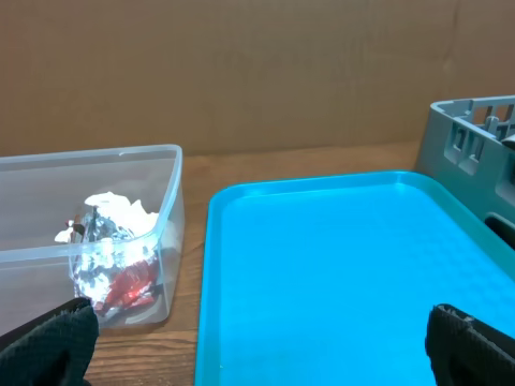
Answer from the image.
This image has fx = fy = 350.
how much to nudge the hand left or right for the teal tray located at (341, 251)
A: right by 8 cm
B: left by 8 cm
A

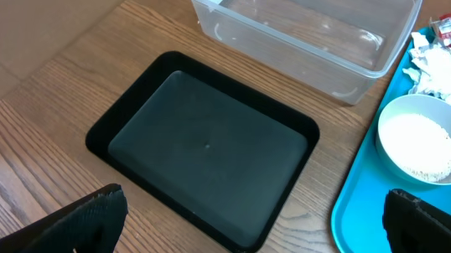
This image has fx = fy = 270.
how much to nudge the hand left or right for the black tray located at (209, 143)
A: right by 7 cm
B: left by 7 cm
B

